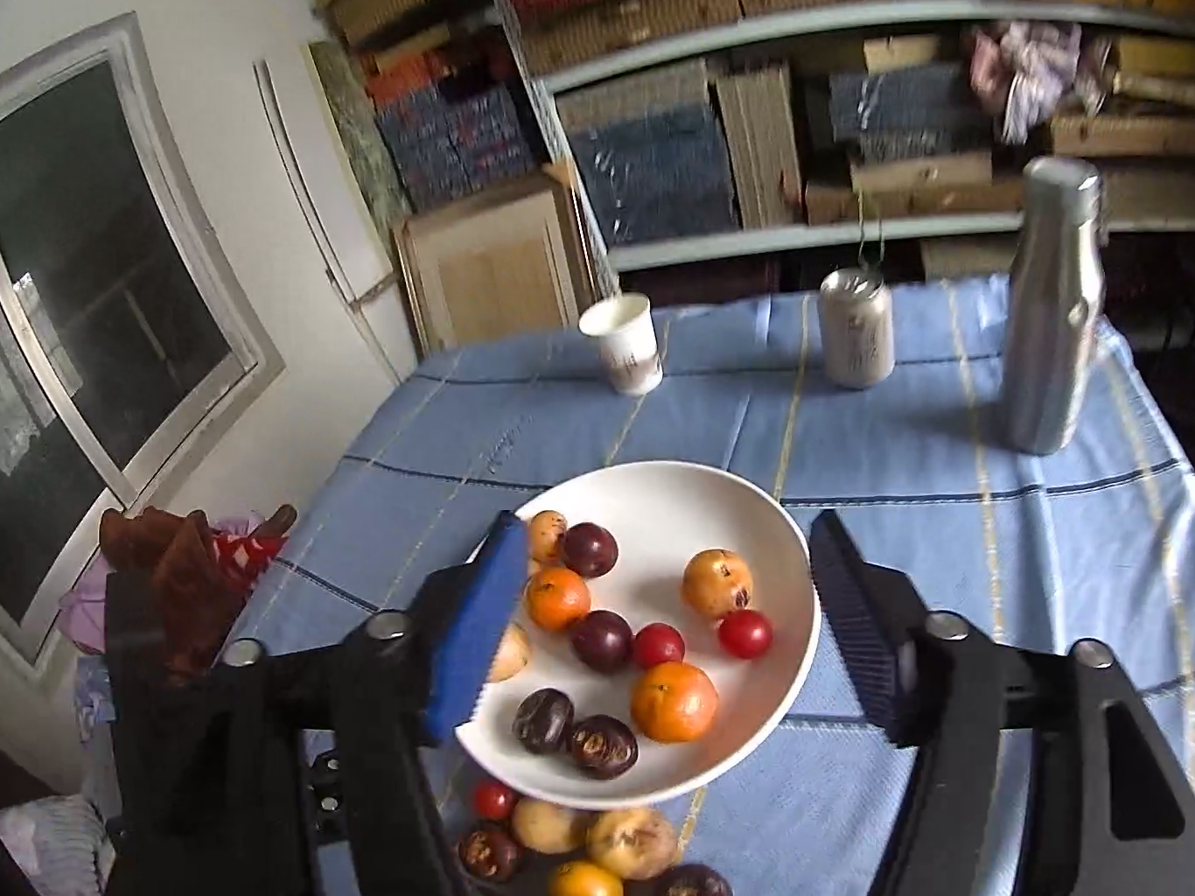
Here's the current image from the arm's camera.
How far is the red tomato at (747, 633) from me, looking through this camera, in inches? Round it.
11 inches.
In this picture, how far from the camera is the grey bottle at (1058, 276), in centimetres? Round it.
27 centimetres.
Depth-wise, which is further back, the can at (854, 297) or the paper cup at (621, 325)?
The paper cup.
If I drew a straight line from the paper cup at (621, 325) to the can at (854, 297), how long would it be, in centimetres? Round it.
23 centimetres.
